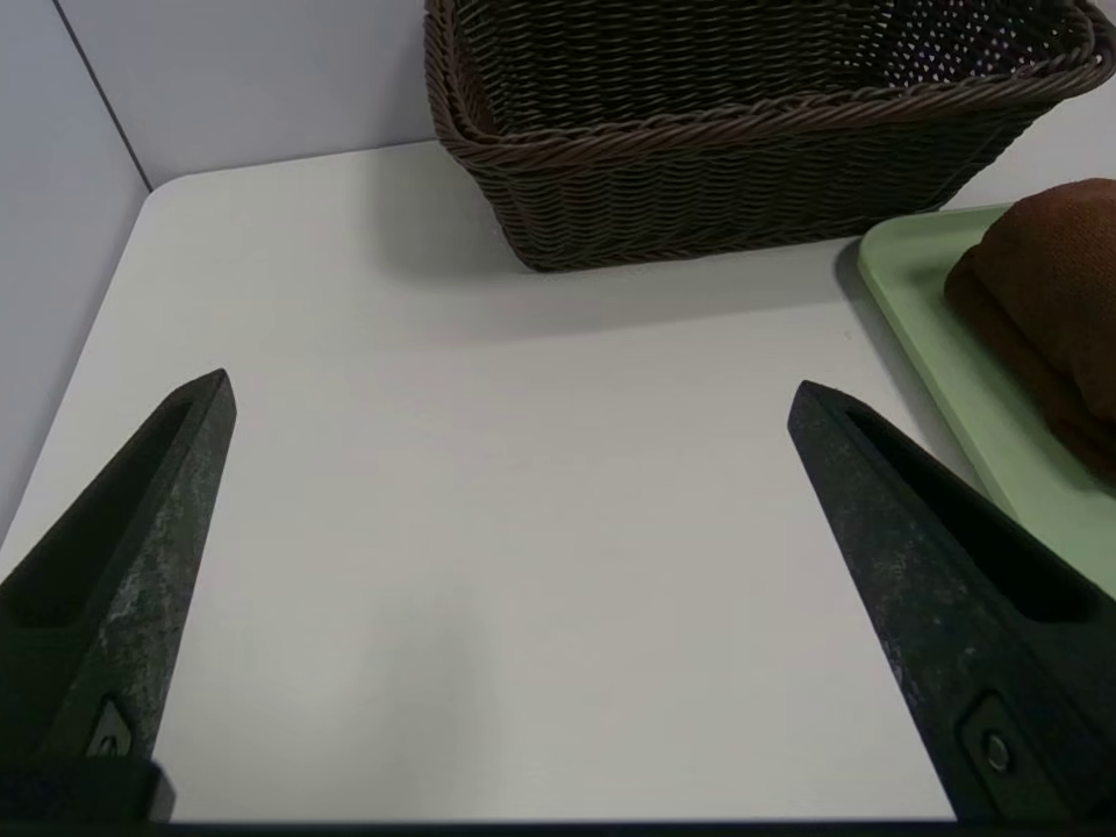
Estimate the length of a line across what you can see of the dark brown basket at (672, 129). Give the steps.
True span ≈ 26.3 cm
Edge pixels: (438, 134), (1017, 134)
Span in pixels = 1017 − 438 = 579 px
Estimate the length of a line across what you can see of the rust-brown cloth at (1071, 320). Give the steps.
True span ≈ 11.3 cm
Edge pixels: (1071, 184), (1071, 451)
Span in pixels = 451 − 184 = 267 px
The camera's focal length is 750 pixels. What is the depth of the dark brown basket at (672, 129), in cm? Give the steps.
Distance = focal length × true span ÷ span in pixels = 750 × 26.3 ÷ 579 = 34.1 cm
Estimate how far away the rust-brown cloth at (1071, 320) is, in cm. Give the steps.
Distance = focal length × true span ÷ span in pixels = 750 × 11.3 ÷ 267 = 31.7 cm
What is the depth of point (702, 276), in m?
0.398
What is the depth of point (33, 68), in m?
0.420
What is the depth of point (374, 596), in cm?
30.6
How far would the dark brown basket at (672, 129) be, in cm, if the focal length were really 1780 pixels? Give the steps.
Distance = focal length × true span ÷ span in pixels = 1780 × 26.3 ÷ 579 = 80.9 cm
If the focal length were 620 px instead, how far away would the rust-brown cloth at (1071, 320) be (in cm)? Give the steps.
Distance = focal length × true span ÷ span in pixels = 620 × 11.3 ÷ 267 = 26.2 cm
